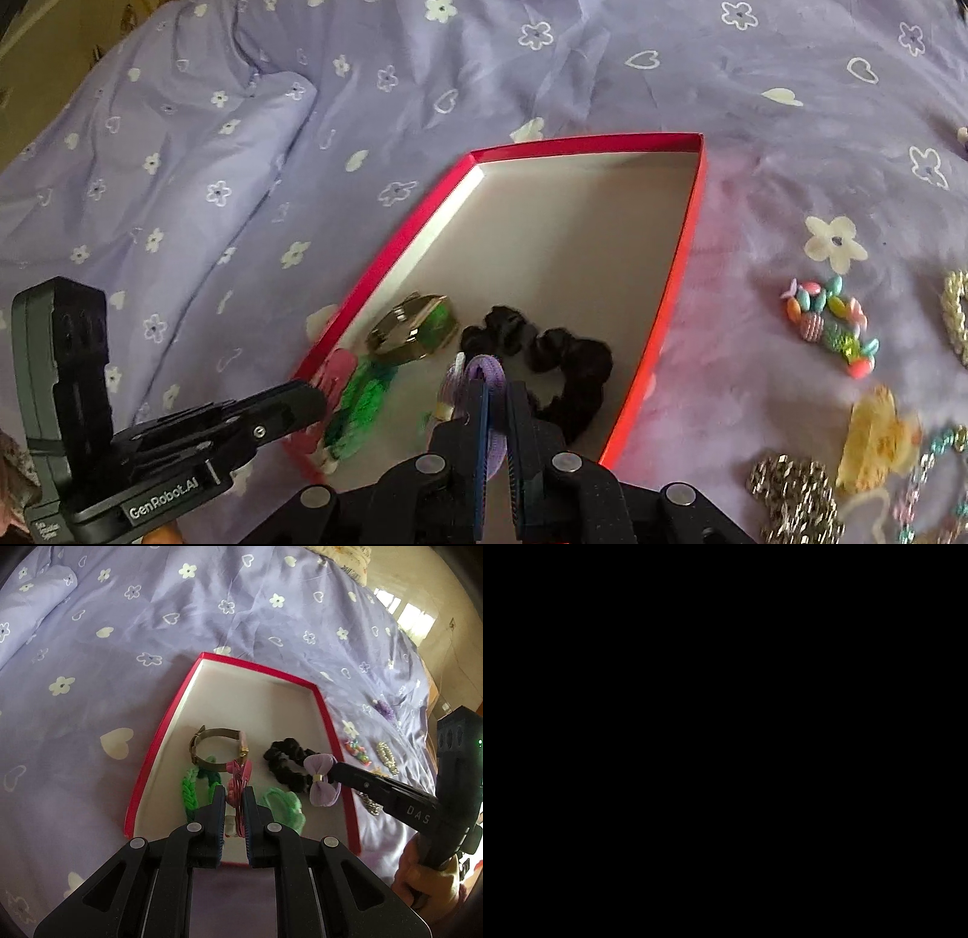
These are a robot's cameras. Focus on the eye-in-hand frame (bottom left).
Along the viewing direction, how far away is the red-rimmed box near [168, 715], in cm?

~18.6 cm

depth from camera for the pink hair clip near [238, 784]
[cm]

~12.8 cm

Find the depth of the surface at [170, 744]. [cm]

~18.9 cm

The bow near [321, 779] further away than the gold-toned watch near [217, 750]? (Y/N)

N

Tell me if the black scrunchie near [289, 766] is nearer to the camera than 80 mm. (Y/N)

N

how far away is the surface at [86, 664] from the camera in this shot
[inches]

~7.8 in

